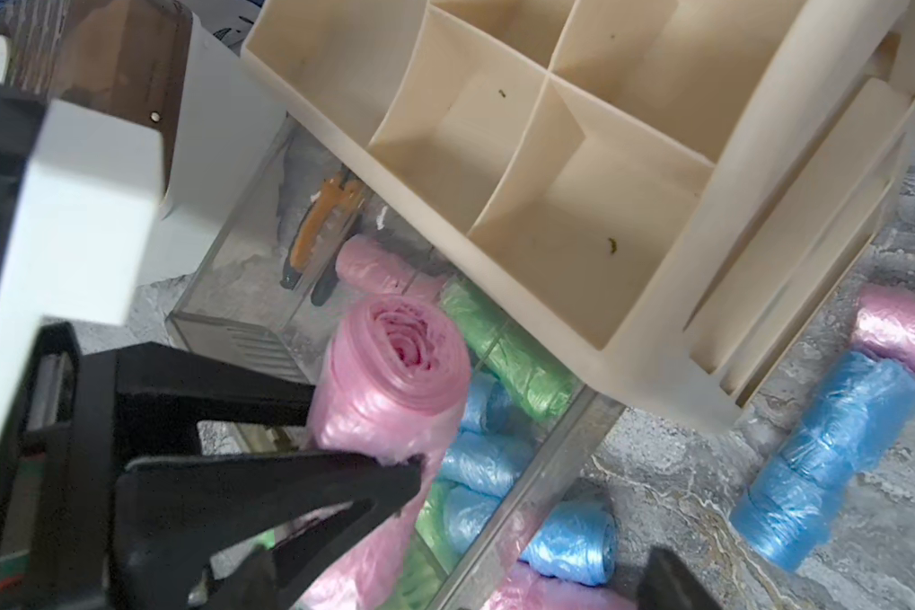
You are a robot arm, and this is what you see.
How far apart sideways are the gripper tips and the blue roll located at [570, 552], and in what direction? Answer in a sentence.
To be in line with the blue roll located at [570, 552], the fingertips should slide 0.060 m right.
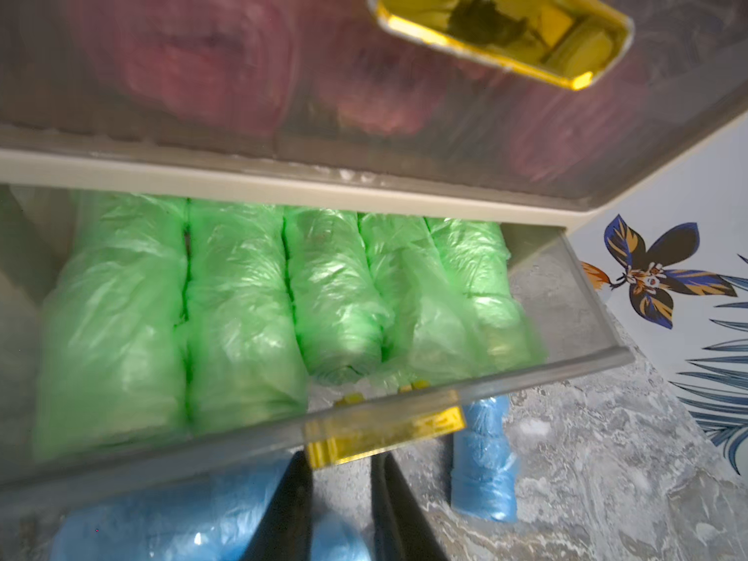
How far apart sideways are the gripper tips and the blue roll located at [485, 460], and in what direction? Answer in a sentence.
To be in line with the blue roll located at [485, 460], the fingertips should slide 0.089 m right.
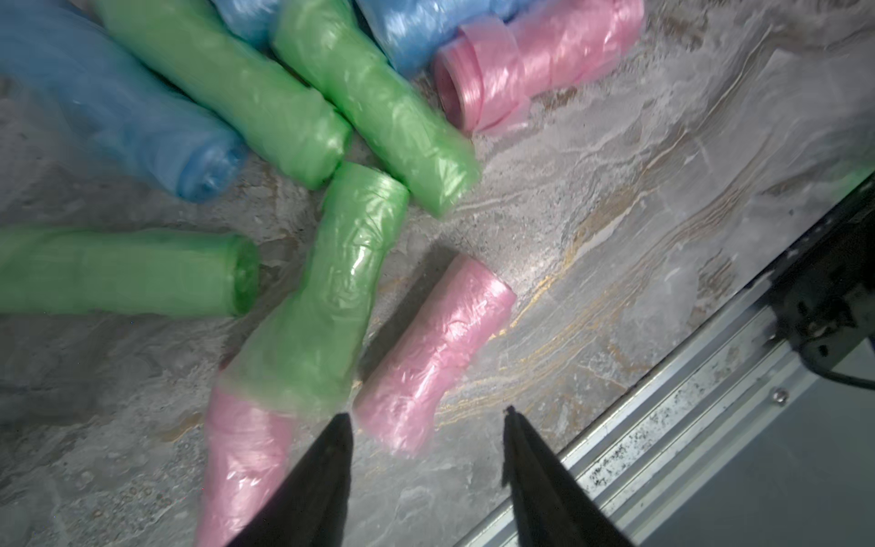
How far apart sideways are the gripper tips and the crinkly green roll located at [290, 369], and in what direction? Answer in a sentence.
To be in line with the crinkly green roll located at [290, 369], the fingertips should slide 0.064 m left.
